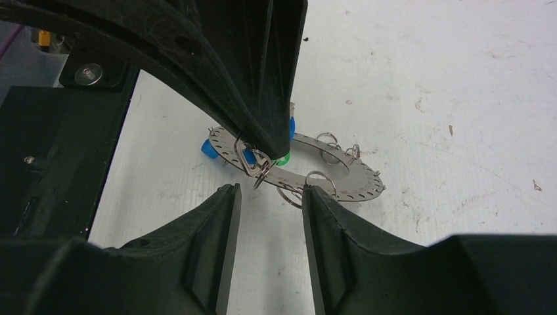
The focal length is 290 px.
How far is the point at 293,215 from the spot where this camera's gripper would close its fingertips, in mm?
120

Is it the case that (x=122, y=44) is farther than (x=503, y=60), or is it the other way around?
(x=503, y=60)

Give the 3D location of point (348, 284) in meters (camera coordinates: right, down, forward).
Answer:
(0.016, 0.028, 0.063)

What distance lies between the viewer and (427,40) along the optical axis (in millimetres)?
345

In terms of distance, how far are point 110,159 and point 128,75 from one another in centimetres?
10.4

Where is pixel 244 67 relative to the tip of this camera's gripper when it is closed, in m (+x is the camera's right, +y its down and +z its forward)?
(-0.011, -0.056, -0.030)

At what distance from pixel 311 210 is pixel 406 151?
20.4 cm

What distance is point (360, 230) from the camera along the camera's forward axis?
8.5 cm

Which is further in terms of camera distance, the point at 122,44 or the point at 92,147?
the point at 92,147

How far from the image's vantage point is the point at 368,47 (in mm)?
341

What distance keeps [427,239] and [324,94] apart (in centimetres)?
17.6

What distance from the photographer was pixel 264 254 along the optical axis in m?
0.25

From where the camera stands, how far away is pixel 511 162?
0.927ft

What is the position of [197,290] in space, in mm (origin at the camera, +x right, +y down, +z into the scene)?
(-20, 34, 73)

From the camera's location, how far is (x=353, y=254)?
0.06 m

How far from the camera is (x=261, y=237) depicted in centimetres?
25.4

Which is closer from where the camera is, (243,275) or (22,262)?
(22,262)

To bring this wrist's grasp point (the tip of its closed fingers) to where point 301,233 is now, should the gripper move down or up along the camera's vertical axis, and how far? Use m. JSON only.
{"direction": "down", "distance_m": 0.050}

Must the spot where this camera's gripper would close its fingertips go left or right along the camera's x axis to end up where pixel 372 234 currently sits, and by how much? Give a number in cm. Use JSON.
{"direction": "right", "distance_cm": 3.1}

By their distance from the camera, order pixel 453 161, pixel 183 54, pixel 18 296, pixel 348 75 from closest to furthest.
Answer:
pixel 18 296
pixel 183 54
pixel 453 161
pixel 348 75

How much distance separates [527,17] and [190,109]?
1.428 ft

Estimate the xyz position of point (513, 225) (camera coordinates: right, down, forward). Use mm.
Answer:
(217, 63, 258)

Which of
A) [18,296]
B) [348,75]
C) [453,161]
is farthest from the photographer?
[348,75]

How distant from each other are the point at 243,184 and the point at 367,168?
0.12 meters

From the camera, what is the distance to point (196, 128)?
29.8 cm

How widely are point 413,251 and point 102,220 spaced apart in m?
0.29

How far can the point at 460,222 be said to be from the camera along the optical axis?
260 mm
